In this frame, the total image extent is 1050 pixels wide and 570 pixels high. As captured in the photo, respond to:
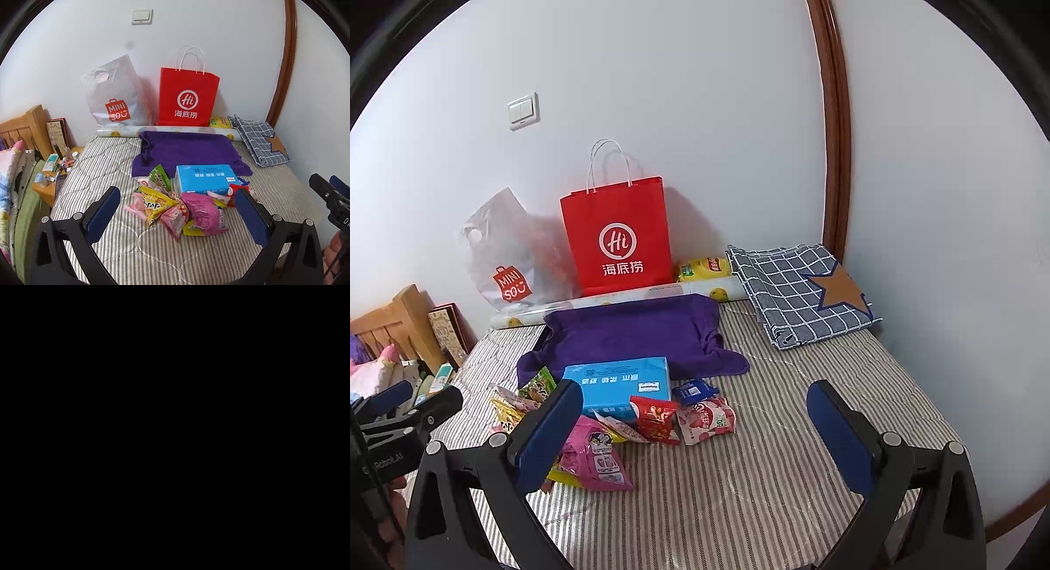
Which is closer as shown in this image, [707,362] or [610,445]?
[610,445]

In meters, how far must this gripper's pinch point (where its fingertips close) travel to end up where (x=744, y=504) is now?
0.21

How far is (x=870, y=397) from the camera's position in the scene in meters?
0.33

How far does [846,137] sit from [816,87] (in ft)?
0.53

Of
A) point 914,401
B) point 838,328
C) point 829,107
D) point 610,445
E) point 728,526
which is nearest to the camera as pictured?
point 728,526

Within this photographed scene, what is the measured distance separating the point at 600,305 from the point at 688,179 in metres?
0.37

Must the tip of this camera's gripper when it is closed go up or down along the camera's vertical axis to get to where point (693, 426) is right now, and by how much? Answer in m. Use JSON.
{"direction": "down", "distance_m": 0.118}

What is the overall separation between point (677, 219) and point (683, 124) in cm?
24.8

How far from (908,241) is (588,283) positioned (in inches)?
28.82

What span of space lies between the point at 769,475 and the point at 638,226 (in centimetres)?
50.7

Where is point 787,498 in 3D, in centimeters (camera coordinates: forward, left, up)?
(22.7, -10.0, -21.4)

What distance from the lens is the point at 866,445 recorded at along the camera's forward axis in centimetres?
6.1

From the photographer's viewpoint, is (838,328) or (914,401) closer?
(914,401)

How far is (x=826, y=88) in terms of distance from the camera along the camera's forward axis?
479mm

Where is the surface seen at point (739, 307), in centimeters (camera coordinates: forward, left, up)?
(59.0, -9.4, -0.7)

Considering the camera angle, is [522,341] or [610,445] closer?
[610,445]

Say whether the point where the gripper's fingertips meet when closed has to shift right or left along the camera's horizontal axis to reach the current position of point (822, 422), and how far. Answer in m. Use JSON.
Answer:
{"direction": "right", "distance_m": 0.049}

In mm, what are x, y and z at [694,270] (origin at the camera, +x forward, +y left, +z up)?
(658, 6, 82)

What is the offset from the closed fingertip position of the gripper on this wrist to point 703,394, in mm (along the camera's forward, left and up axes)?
(225, -8, -88)

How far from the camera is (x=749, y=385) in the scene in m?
0.39

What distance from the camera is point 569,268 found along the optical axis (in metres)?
0.64

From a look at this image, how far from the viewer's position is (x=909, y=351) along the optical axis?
45.0 centimetres

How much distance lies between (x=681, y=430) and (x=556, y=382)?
213 millimetres

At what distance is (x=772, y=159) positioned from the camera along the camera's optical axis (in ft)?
1.98

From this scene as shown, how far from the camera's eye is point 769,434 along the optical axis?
0.31 metres

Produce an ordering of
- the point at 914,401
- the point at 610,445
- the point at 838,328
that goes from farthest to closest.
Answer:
the point at 838,328, the point at 914,401, the point at 610,445

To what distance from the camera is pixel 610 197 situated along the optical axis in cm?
50.8
